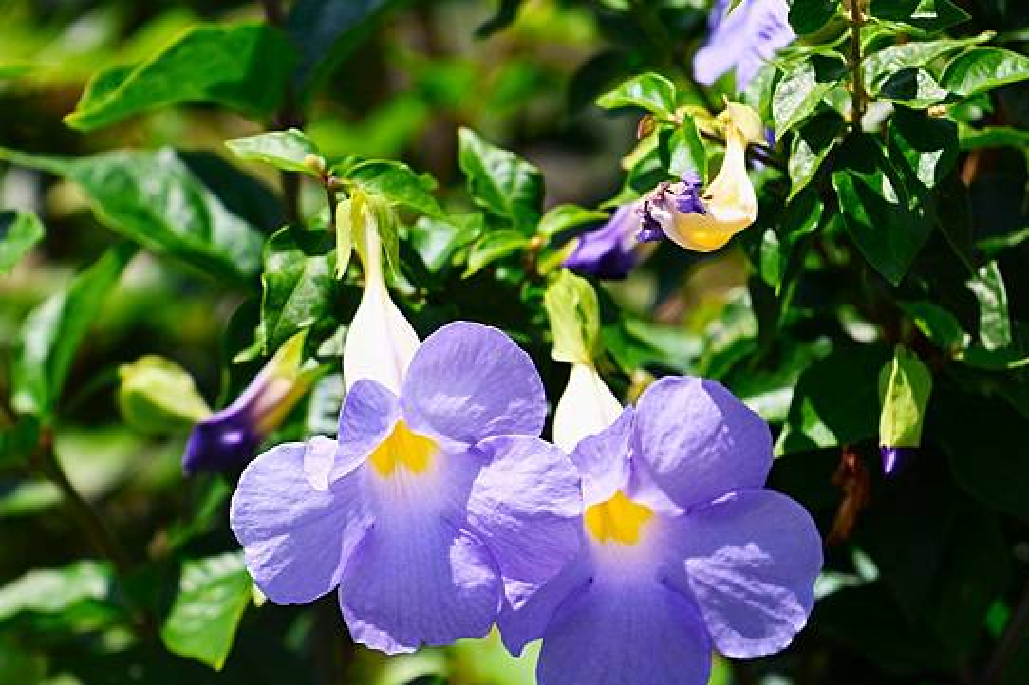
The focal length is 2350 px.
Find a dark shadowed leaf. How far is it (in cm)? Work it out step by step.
Pixel: (61, 333)
Endpoints: (16, 407), (120, 243)
Apparent size = sqrt((120 - 16)^2 + (407 - 243)^2) = 194 px
Physical size ≈ 3.9 cm
Distance from the camera = focal length * physical size / apparent size = 2350 * 3.9 / 194 = 47.2 cm
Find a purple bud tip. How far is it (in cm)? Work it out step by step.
Pixel: (221, 444)
Endpoints: (183, 460), (255, 431)
Apparent size = sqrt((255 - 183)^2 + (460 - 431)^2) = 78 px
Physical size ≈ 1.3 cm
Distance from the camera = focal length * physical size / apparent size = 2350 * 1.3 / 78 = 39.2 cm
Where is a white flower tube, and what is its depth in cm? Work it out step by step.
Pixel: (376, 308)
Endpoints: (355, 200), (392, 391)
Apparent size = sqrt((392 - 355)^2 + (391 - 200)^2) = 195 px
Physical size ≈ 3.0 cm
Distance from the camera = focal length * physical size / apparent size = 2350 * 3.0 / 195 = 36.2 cm
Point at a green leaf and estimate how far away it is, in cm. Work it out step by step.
Pixel: (194, 76)
Endpoints: (65, 118), (293, 54)
Apparent size = sqrt((293 - 65)^2 + (118 - 54)^2) = 237 px
Physical size ≈ 4.4 cm
Distance from the camera = focal length * physical size / apparent size = 2350 * 4.4 / 237 = 43.6 cm
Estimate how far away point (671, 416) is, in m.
0.349
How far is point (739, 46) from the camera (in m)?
0.410
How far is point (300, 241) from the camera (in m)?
0.375
